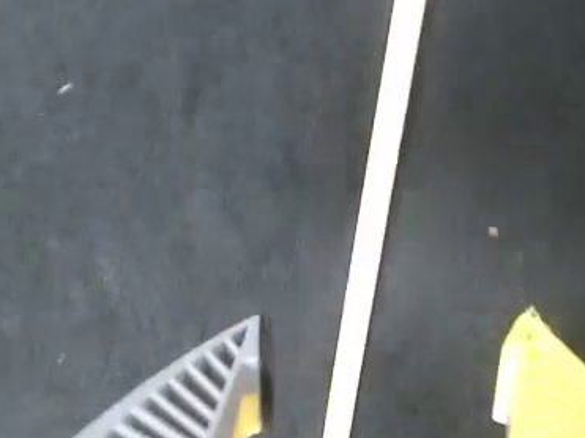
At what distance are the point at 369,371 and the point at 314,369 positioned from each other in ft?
0.04

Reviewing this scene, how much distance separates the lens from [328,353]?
15.6 centimetres

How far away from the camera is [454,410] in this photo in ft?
0.52

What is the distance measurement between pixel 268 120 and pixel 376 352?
55 millimetres

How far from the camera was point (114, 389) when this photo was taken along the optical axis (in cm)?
16.0

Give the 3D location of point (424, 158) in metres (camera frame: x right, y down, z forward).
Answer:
(0.027, -0.012, 0.144)

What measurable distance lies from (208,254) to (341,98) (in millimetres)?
42

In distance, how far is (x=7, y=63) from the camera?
0.469ft

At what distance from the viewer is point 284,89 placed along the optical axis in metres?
0.14

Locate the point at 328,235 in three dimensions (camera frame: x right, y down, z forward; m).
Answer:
(0.008, 0.003, 0.149)

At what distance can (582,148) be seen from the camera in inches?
5.60

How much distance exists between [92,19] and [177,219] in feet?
0.14

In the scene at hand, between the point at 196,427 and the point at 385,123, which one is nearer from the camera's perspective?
the point at 196,427

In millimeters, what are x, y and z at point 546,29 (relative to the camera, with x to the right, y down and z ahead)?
(48, -36, 137)

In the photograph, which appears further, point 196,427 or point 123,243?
point 123,243

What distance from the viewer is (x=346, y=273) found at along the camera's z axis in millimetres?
151

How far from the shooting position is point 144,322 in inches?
6.12

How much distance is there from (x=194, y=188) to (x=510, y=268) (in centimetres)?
6.8

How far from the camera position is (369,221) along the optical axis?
0.15 metres

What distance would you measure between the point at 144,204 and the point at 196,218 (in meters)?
0.01
